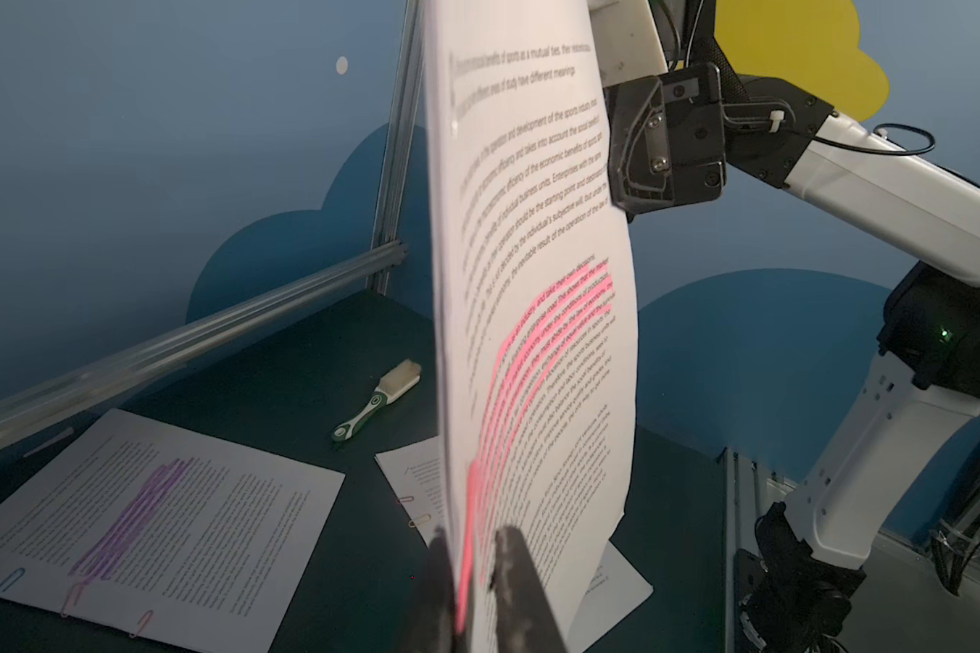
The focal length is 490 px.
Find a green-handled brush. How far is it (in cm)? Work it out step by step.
Position in the image: (404, 375)
Edge pixels: (332, 435), (418, 364)
Size in pixels = √((418 − 332)² + (435 − 364)²) = 112 px
Actual size ≈ 16.6 cm
Distance from the camera = focal length × actual size ÷ size in pixels = 490 × 16.6 ÷ 112 = 72.6 cm
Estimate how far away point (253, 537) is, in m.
0.50
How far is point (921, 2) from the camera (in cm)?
58.1
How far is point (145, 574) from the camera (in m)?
0.44
